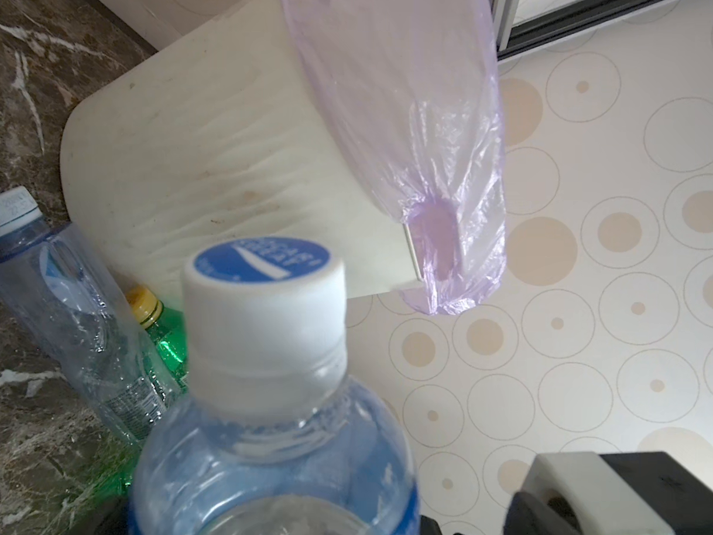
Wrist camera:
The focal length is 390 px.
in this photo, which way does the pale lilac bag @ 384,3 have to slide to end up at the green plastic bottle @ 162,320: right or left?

Left

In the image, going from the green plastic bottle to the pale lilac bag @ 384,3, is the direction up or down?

Up

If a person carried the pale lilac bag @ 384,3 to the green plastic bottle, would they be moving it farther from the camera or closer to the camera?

Farther

